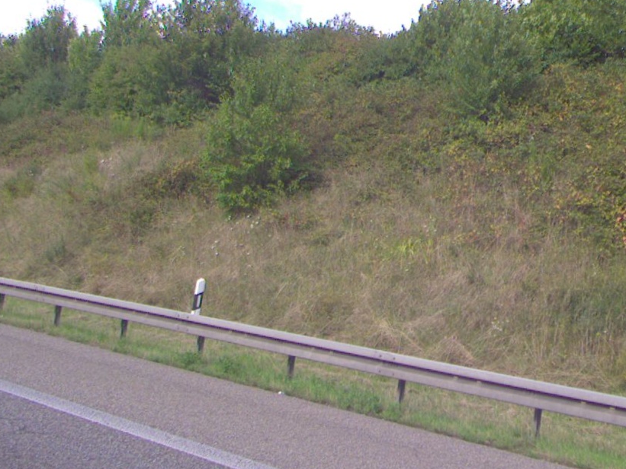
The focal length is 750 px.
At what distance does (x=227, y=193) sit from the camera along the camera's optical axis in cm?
2489

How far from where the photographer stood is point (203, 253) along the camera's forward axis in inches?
816

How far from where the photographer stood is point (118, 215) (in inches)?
968

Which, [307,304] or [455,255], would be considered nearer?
[307,304]

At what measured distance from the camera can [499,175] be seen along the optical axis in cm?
1901

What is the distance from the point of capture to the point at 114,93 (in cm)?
4007

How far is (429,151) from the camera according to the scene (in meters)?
22.6

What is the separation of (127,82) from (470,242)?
27307mm

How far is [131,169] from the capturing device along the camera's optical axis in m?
30.8

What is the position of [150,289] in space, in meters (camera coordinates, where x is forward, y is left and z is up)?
(18.89, 3.78, -1.29)

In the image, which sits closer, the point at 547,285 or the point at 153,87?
the point at 547,285

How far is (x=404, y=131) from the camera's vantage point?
25.2 meters

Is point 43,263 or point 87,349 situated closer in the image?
point 87,349

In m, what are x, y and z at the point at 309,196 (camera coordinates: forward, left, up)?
(22.66, 0.02, 1.08)

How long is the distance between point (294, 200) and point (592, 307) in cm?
1099

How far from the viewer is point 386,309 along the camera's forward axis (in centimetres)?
1524

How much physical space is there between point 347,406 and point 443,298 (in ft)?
20.2

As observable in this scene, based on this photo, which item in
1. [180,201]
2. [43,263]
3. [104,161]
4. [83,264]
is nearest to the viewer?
[83,264]

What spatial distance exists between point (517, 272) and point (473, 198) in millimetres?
3894

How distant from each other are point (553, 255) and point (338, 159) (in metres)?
9.97

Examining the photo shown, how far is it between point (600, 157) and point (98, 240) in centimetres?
1426

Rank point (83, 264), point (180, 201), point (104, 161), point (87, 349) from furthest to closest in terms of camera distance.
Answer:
point (104, 161) > point (180, 201) > point (83, 264) > point (87, 349)

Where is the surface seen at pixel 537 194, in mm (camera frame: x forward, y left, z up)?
(17803, -5462, 974)
